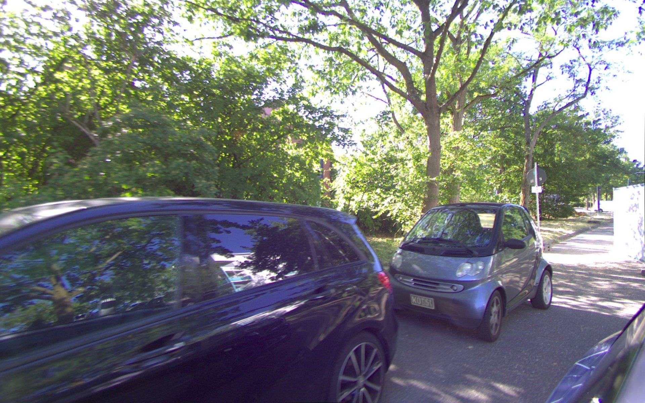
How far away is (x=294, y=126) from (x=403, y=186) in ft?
13.6

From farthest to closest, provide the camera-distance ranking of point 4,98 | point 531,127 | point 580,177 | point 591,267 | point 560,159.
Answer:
point 560,159 > point 580,177 > point 531,127 > point 591,267 > point 4,98

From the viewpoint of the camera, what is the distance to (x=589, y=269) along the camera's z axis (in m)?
7.59

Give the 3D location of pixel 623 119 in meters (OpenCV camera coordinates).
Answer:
(26.88, -6.67, 29.36)

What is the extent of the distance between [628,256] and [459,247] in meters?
7.61

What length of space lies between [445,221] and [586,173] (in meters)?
27.5

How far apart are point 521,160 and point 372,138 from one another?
12612 mm

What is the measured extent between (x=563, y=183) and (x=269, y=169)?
26913mm

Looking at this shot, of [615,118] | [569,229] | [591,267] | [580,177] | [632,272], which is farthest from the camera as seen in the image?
[615,118]

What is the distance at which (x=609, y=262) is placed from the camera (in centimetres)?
857

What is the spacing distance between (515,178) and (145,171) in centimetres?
2735

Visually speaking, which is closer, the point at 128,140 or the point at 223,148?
the point at 128,140

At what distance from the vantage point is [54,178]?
365cm

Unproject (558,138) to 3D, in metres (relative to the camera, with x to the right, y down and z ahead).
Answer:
(15.79, -3.74, 21.88)

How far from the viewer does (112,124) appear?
177 inches

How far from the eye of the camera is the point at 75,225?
1.32 meters

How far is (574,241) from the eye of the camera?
13.3m

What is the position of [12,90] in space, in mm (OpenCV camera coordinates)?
(-7295, -2457, 7972)

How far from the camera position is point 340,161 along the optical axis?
331 inches

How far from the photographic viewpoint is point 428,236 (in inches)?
176

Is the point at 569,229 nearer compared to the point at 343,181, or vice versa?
the point at 343,181

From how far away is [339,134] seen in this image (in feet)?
22.7

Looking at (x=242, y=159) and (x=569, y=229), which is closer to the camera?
(x=242, y=159)
